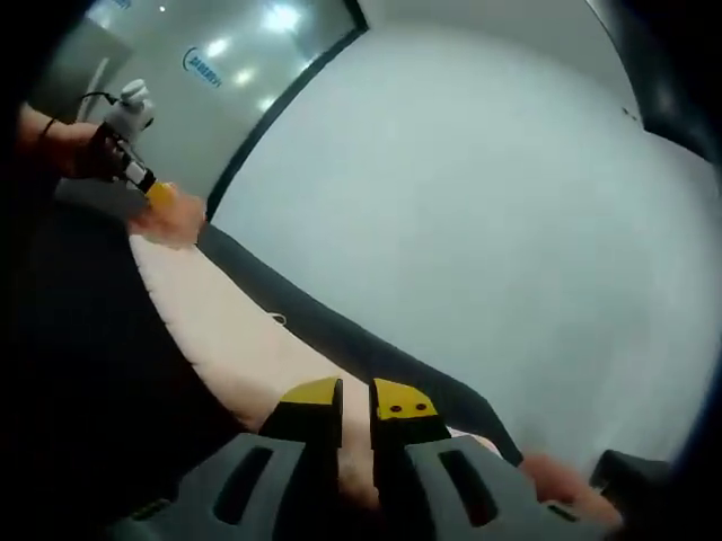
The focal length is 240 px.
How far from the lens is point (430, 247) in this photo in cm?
62.3

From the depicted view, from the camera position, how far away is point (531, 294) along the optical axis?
0.51 m

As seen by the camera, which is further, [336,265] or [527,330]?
[336,265]

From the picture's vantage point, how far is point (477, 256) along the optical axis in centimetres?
57.7

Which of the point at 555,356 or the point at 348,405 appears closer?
the point at 348,405

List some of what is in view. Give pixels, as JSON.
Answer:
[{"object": "glossy wall panel", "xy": [243, 52]}, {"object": "dark counter", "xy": [79, 339]}, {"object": "towel", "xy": [226, 339]}]

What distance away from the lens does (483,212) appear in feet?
1.94

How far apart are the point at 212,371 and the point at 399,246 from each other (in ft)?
1.90

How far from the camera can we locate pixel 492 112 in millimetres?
625

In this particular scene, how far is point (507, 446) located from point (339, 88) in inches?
52.07

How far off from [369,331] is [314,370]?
0.41 metres

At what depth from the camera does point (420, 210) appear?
651 millimetres

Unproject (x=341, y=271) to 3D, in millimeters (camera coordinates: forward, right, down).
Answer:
(691, -53, 2)

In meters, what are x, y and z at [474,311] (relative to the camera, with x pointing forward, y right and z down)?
(0.556, 0.295, 0.106)

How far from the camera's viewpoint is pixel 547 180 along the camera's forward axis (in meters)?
0.53

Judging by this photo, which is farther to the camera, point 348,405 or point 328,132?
point 328,132

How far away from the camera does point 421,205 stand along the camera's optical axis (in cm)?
65.2

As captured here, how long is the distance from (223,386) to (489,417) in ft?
1.43
